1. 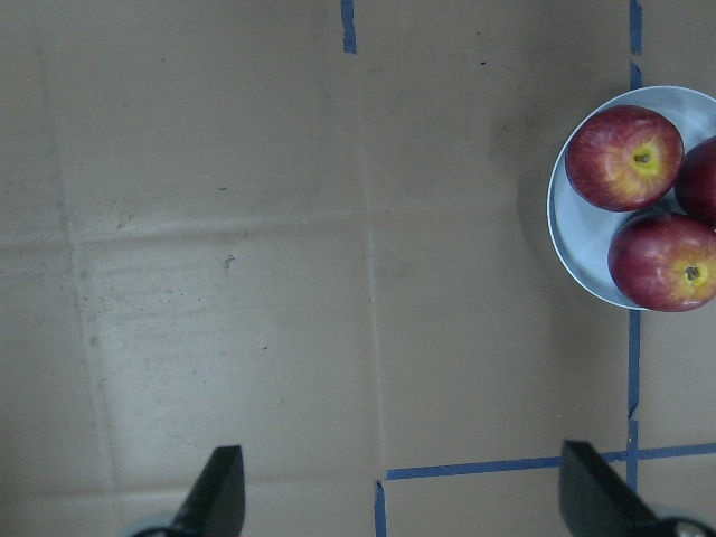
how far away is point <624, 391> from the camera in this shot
470 millimeters
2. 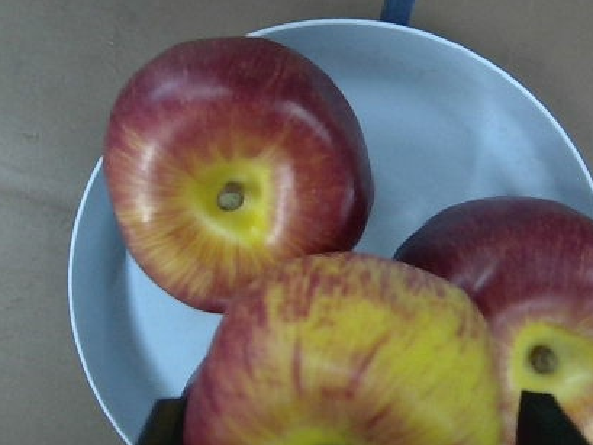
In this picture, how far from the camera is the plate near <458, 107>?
224 millimeters
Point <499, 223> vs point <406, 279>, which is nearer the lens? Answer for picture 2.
point <406, 279>
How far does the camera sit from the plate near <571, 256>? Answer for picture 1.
443 millimeters
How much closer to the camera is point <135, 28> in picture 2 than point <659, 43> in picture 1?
196 millimeters
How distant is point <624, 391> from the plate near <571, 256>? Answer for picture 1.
138 millimeters
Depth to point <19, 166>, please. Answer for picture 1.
426 millimeters
